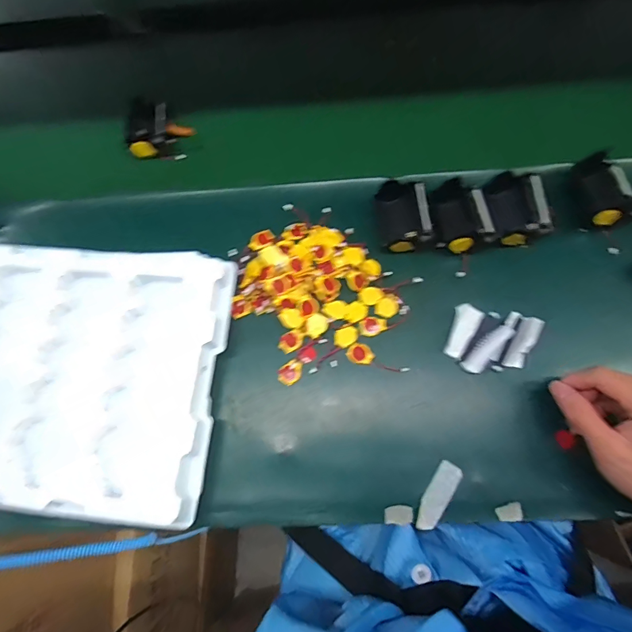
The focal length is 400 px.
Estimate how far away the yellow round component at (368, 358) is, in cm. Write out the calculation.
Opposite edges: (346, 355), (410, 369)
True span ≈ 6.7 cm
Span in pixels = √((410 - 346)² + (369 - 355)²) = 66 px
Depth = focal length · true span / span in pixels = 400 · 6.7 / 66 = 40.6 cm
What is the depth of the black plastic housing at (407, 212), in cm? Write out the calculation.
Opposite edges: (397, 180), (397, 253)
True span ≈ 7.9 cm
Span in pixels = 253 - 180 = 73 px
Depth = focal length · true span / span in pixels = 400 · 7.9 / 73 = 43.3 cm
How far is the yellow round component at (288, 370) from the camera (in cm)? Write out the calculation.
Opposite edges: (291, 360), (290, 385)
True span ≈ 2.6 cm
Span in pixels = √((291 - 290)² + (385 - 360)²) = 25 px
Depth = focal length · true span / span in pixels = 400 · 2.6 / 25 = 41.6 cm
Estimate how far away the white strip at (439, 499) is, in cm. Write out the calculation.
Opposite edges: (454, 464), (419, 529)
True span ≈ 6.8 cm
Span in pixels = √((454 - 419)² + (529 - 464)²) = 74 px
Depth = focal length · true span / span in pixels = 400 · 6.8 / 74 = 36.8 cm
